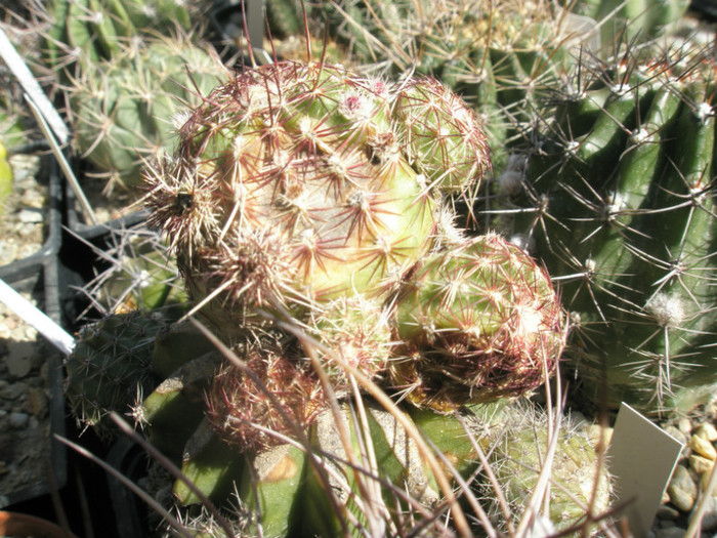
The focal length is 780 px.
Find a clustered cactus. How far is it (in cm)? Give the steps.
Pixel: (335, 298)
Endpoints: (331, 65), (339, 528)
Span in the image = √((339 - 331)² + (528 - 65)²) = 463 px
Physical span ≈ 9.2 cm
Depth = focal length × physical span / span in the image = 780 × 9.2 / 463 = 15.5 cm
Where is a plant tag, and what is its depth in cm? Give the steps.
Pixel: (640, 466)
Endpoints: (636, 411), (642, 536)
Span in the image = √((642 - 636)² + (536 - 411)²) = 125 px
Physical span ≈ 2.9 cm
Depth = focal length × physical span / span in the image = 780 × 2.9 / 125 = 18.1 cm
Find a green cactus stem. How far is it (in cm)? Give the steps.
Pixel: (476, 327)
Endpoints: (407, 395), (538, 265)
Span in the image = √((538 - 407)² + (395 - 265)²) = 185 px
Physical span ≈ 3.7 cm
Depth = focal length × physical span / span in the image = 780 × 3.7 / 185 = 15.6 cm
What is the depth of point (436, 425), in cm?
17.4
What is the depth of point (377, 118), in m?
0.155
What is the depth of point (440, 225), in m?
0.168
